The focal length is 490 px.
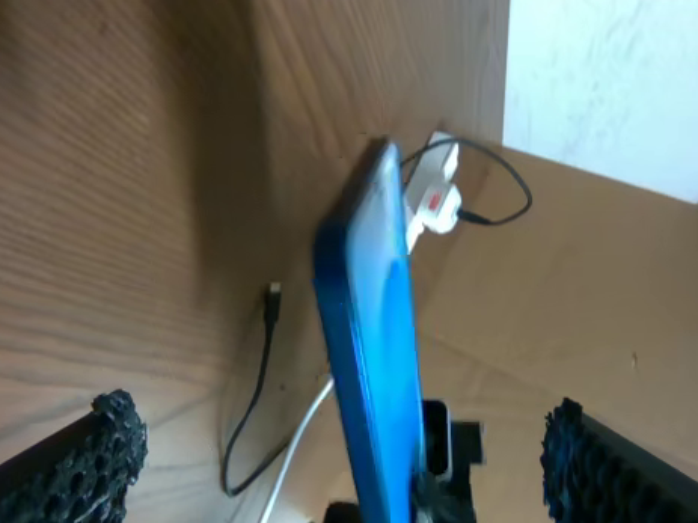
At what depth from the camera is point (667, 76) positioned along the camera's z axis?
60.9cm

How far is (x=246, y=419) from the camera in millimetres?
434

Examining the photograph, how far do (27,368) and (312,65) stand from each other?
0.714 ft

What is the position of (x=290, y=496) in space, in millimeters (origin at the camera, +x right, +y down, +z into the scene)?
(-82, 327, 677)

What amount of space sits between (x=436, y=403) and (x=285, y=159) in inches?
6.80

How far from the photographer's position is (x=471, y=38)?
1.749 feet

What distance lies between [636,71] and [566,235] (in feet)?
1.189

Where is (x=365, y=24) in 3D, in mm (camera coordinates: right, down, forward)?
(11, -159, 327)

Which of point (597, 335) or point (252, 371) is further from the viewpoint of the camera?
point (597, 335)

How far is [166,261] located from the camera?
0.827 feet

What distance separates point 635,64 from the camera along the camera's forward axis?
611mm

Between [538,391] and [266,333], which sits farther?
[538,391]

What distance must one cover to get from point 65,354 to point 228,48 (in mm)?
158

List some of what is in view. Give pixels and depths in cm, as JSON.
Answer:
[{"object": "charger", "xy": [255, 388], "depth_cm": 42.2}]

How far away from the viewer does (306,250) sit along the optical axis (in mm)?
397

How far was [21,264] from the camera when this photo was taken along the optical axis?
0.180 meters

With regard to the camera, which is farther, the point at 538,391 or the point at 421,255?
the point at 538,391

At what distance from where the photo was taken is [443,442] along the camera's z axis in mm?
256
